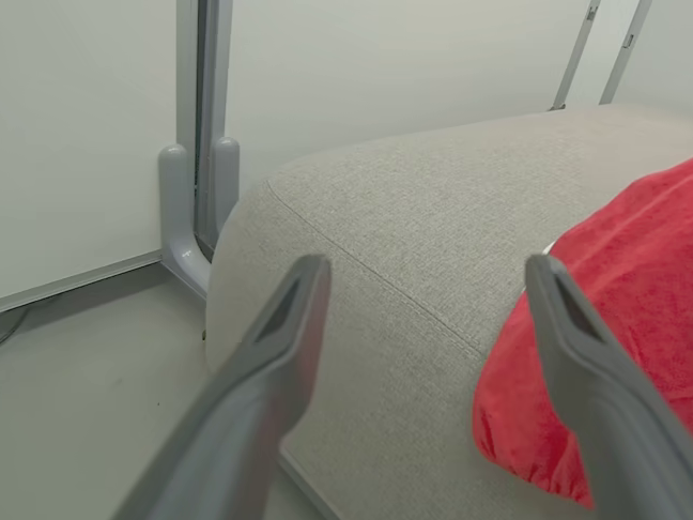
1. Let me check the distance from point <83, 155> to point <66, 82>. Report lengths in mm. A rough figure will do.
90 mm
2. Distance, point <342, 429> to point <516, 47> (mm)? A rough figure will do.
1030 mm
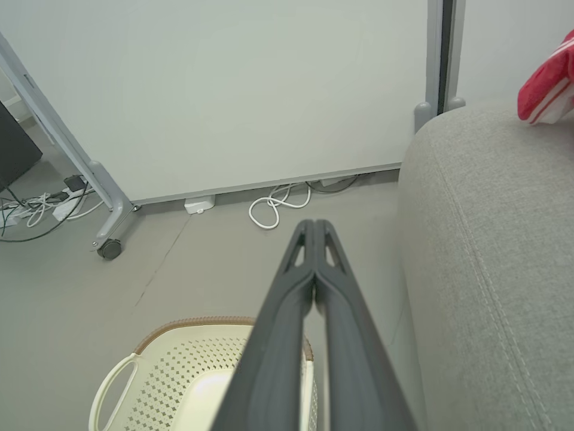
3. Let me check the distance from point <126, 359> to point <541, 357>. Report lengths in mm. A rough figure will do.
510 mm
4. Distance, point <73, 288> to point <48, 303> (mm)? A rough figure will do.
72 mm
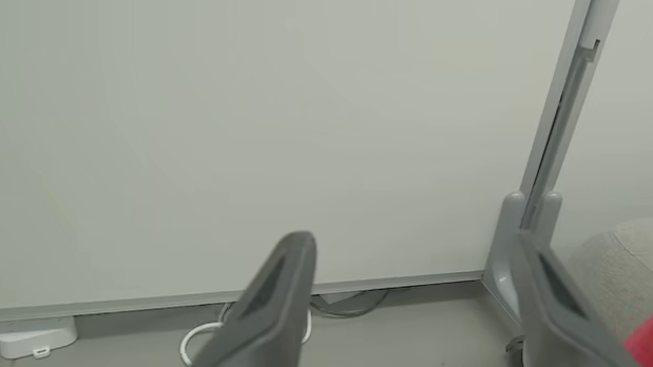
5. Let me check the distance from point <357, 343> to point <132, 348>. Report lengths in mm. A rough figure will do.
328 mm
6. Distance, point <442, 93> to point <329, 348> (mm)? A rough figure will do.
430 mm
